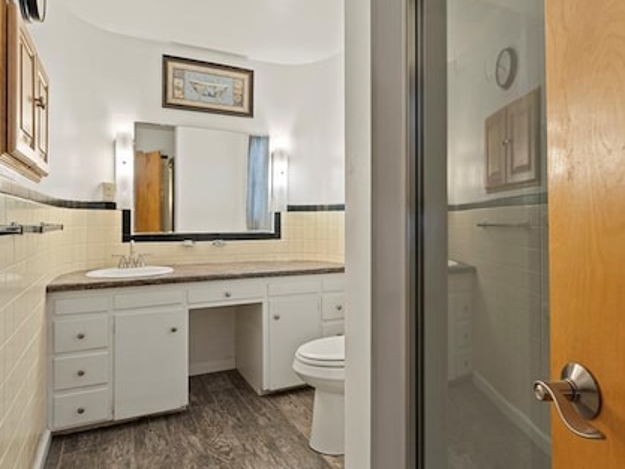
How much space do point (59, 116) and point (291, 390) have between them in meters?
2.14

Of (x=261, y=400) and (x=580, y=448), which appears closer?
(x=580, y=448)

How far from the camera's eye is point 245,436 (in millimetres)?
2122

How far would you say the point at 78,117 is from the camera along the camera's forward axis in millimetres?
2379

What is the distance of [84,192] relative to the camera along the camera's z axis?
2.48m

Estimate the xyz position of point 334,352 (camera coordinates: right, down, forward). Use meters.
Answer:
(0.11, 0.60, 2.11)

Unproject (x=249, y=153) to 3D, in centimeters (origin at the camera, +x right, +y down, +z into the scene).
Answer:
(-48, -61, 303)

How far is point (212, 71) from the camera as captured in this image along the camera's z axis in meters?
2.83

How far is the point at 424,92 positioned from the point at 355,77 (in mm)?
200

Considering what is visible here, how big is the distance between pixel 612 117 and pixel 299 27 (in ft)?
7.57

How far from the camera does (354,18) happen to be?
3.80 feet

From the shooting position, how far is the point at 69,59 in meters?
2.25

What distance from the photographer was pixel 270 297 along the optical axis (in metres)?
2.58

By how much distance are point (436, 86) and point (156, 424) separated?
218 cm

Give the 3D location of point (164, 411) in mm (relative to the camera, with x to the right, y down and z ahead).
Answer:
(-831, 981, 2279)

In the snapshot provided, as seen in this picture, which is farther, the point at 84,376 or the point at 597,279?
the point at 84,376

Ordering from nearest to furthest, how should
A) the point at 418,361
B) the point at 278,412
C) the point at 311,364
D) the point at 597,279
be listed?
the point at 597,279, the point at 418,361, the point at 311,364, the point at 278,412

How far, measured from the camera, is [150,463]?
6.20 feet

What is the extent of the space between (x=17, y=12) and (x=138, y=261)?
172 cm

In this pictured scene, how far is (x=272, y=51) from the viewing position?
9.36 feet

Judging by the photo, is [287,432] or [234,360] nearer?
[287,432]

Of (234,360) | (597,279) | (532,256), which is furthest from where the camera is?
(234,360)

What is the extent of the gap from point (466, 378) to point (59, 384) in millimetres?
1971
